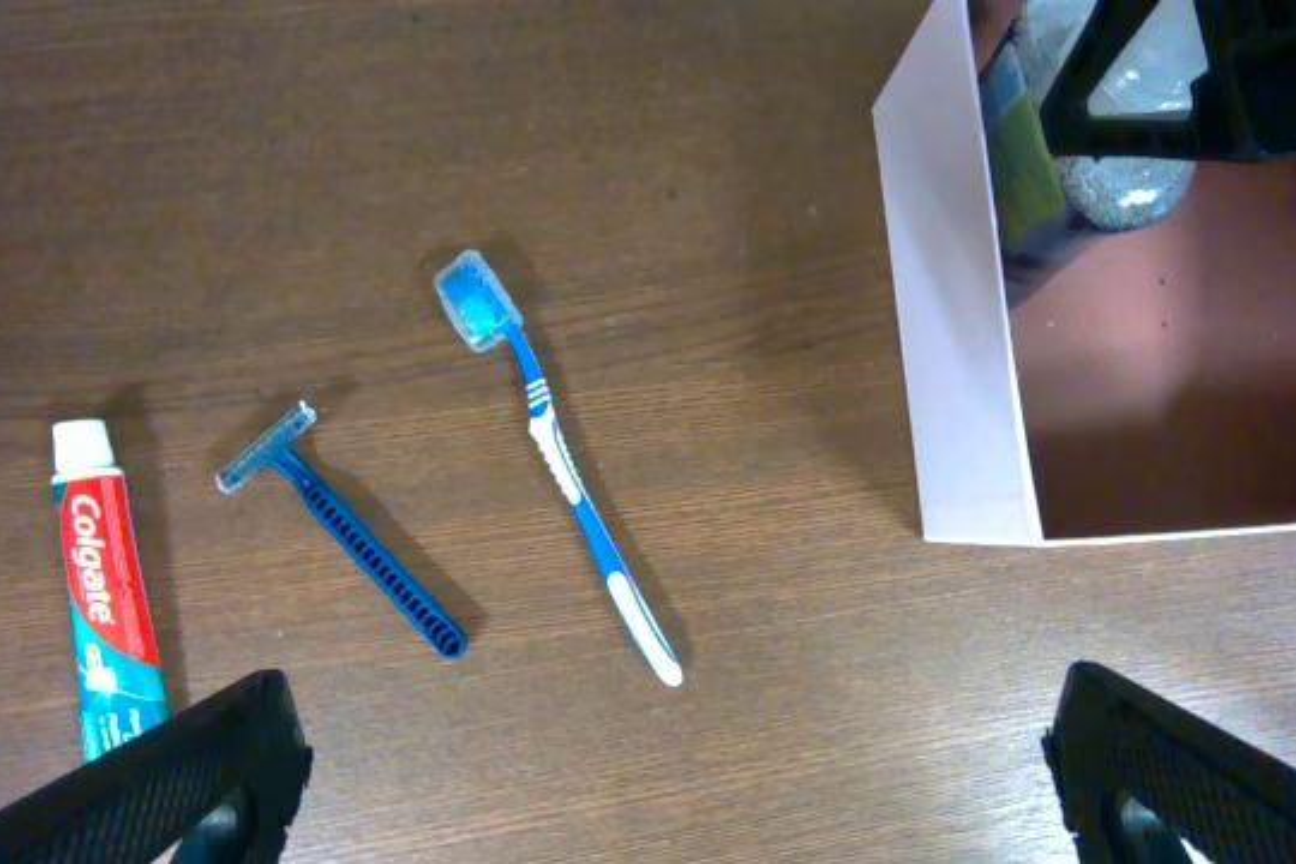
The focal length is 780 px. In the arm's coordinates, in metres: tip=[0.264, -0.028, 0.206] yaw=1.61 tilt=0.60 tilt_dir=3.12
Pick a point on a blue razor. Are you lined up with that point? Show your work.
Blue razor: pixel (267, 454)
Where the gripper would land if lowered vertically: (659, 598)
Offset right in the picture ≈ -0.152 m
Offset up in the picture ≈ 0.054 m
Picture right, in the arm's axes = (cos(yaw), sin(yaw)) = (cos(1.61), sin(1.61)) = (-0.039, 0.999)
Picture up, in the arm's axes = (-sin(yaw), cos(yaw)) = (-0.999, -0.039)
Move = offset right × picture right + offset up × picture up = -0.152 × (-0.039, 0.999) + 0.054 × (-0.999, -0.039) = (-0.048, -0.154) m
Target = tip + move = (0.264, -0.028) + (-0.048, -0.154) = (0.216, -0.182) m
Distance to move = √((-0.048)² + (-0.154)²) = 0.161 m
Lined up (within 0.02 m)? 0.161 ≥ 0.02, so no
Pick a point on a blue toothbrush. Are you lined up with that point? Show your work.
Blue toothbrush: pixel (476, 301)
Where the gripper would land if lowered vertically: (659, 598)
Offset right in the picture ≈ -0.074 m
Offset up in the picture ≈ 0.116 m
Picture right, in the arm's axes = (cos(yaw), sin(yaw)) = (cos(1.61), sin(1.61)) = (-0.039, 0.999)
Picture up, in the arm's axes = (-sin(yaw), cos(yaw)) = (-0.999, -0.039)
Move = offset right × picture right + offset up × picture up = -0.074 × (-0.039, 0.999) + 0.116 × (-0.999, -0.039) = (-0.113, -0.078) m
Target = tip + move = (0.264, -0.028) + (-0.113, -0.078) = (0.151, -0.106) m
Distance to move = √((-0.113)² + (-0.078)²) = 0.137 m
Lined up (within 0.02 m)? 0.137 ≥ 0.02, so no
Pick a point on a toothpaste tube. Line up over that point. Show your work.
Toothpaste tube: pixel (123, 704)
Where the gripper would land if lowered vertically: (659, 598)
Offset right in the picture ≈ -0.196 m
Offset up in the picture ≈ -0.039 m
Picture right, in the arm's axes = (cos(yaw), sin(yaw)) = (cos(1.61), sin(1.61)) = (-0.039, 0.999)
Picture up, in the arm's axes = (-sin(yaw), cos(yaw)) = (-0.999, -0.039)
Move = offset right × picture right + offset up × picture up = -0.196 × (-0.039, 0.999) + (-0.039) × (-0.999, -0.039) = (0.047, -0.194) m
Target = tip + move = (0.264, -0.028) + (0.047, -0.194) = (0.311, -0.222) m
Distance to move = √(0.047² + (-0.194)²) = 0.200 m
Already lined up (within 0.02 m)? 0.200 ≥ 0.02, so no
